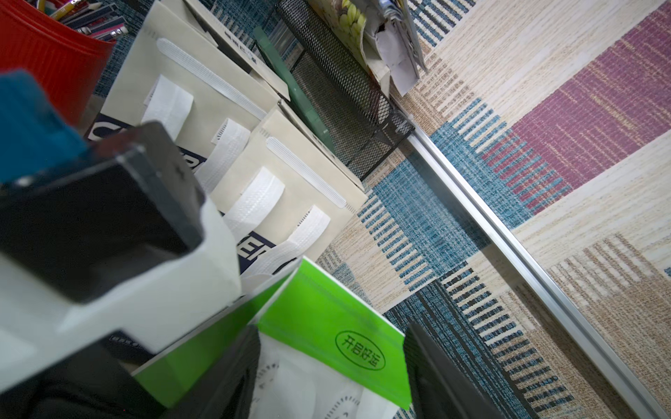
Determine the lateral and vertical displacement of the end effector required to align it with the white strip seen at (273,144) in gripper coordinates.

0.049 metres left, then 0.044 metres up

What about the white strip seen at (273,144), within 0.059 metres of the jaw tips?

nope

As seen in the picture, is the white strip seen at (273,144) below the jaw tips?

nope

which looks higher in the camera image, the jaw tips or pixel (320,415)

the jaw tips

